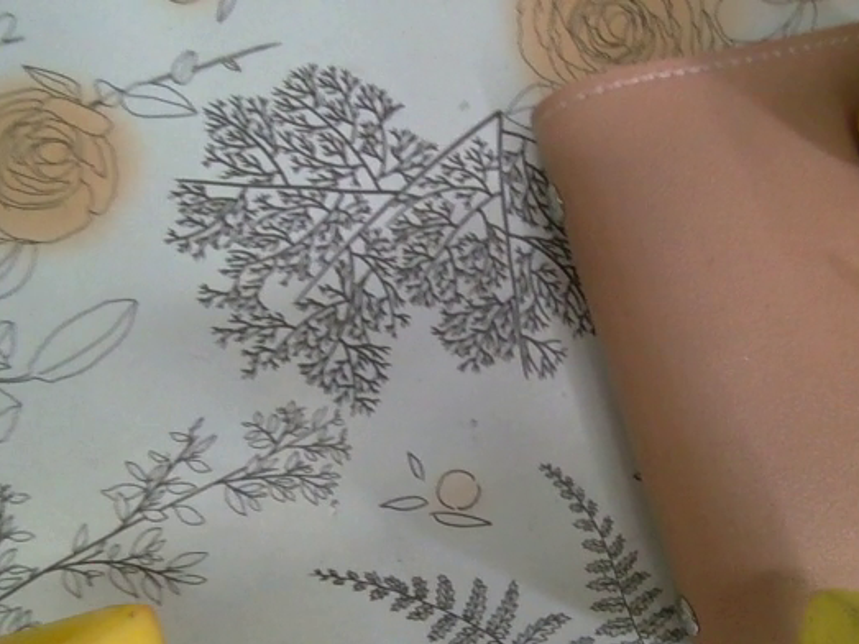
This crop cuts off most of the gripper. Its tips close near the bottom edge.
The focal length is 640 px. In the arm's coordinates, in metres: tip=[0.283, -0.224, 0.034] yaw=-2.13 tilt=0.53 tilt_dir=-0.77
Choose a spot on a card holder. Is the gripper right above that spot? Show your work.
Card holder: at (789, 308)
Going straight down, the gripper lands at: (467, 598)
Gap right in the picture ≈ 0.051 m
Gap up in the picture ≈ 0.048 m
Picture right, in the arm's axes = (cos(yaw), sin(yaw)) = (cos(-2.13), sin(-2.13)) = (-0.531, -0.848)
Picture up, in the arm's axes = (-sin(yaw), cos(yaw)) = (0.848, -0.531)
Move = gap right × picture right + gap up × picture up = 0.051 × (-0.531, -0.848) + 0.048 × (0.848, -0.531) = (0.014, -0.069) m
New position = tip + move = (0.283, -0.224) + (0.014, -0.069) = (0.297, -0.293) m
Length of the move = √(0.014² + (-0.069)²) = 0.070 m
Lined up (within 0.02 m)? 0.070 ≥ 0.02, so no
